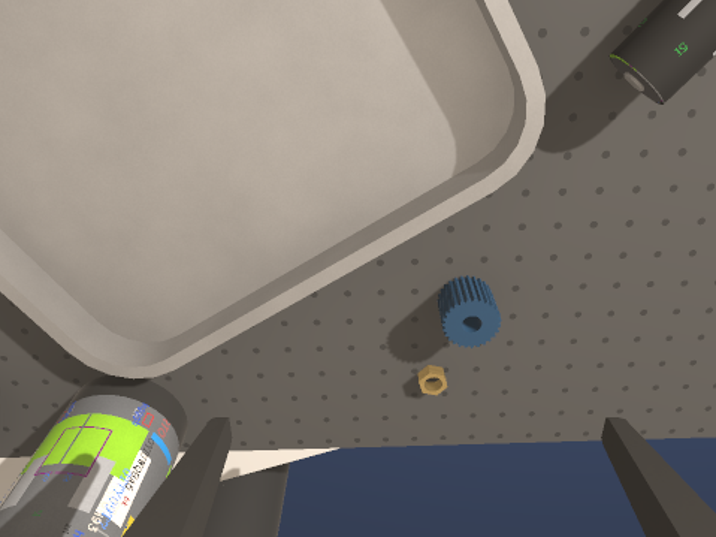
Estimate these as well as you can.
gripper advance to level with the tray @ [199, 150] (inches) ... 4.1
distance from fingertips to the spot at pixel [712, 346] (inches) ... 7.8
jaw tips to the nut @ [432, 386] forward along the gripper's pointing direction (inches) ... 4.4
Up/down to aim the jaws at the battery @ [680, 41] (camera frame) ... up
